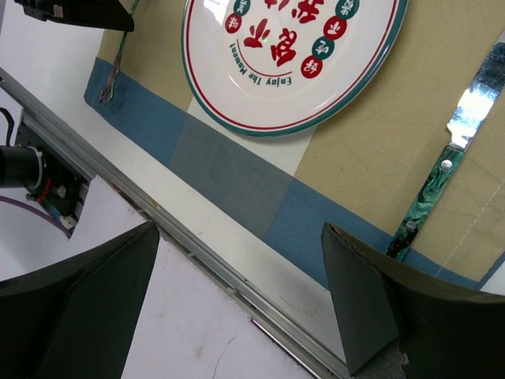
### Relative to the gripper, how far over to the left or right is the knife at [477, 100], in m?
right: 0.149 metres

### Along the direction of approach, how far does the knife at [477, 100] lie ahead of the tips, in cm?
about 8.9 centimetres

